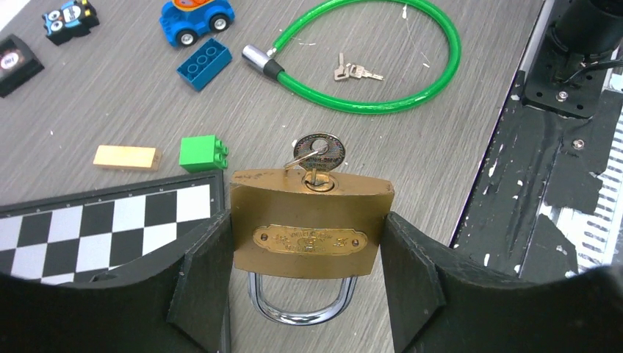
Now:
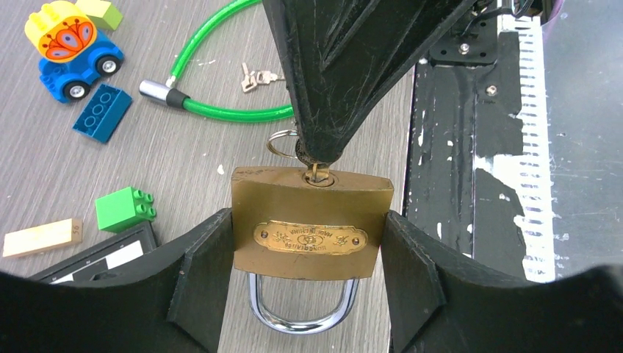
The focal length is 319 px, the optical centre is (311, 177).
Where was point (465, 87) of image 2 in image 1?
[551, 133]
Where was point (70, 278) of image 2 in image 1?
[143, 199]
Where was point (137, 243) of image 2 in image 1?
[207, 186]
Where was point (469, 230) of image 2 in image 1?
[516, 270]
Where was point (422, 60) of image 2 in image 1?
[514, 96]
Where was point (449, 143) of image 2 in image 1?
[519, 183]
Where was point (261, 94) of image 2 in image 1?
[349, 86]
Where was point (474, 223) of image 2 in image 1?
[523, 264]
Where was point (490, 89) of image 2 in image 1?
[577, 142]
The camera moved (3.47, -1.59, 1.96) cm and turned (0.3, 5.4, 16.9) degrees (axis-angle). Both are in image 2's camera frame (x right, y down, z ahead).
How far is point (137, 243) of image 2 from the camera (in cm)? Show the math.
Match in image 1: (207, 186)
Lens distortion: small
Corrected for the turn = (207, 186) rotated by (-0.3, -5.4, -16.9) degrees = (181, 223)
Disparity in x = 181 - 137 = 44 px
Pixels from centre = 181 - 311 = -130 px
Depth = (focal length * move right - pixels from centre * move ahead) / disparity = (319 * 3.47 - (-130) * 1.96) / 44 = (1106.93 - (-254.8)) / 44 = 1361.73 / 44 = 30.9 cm
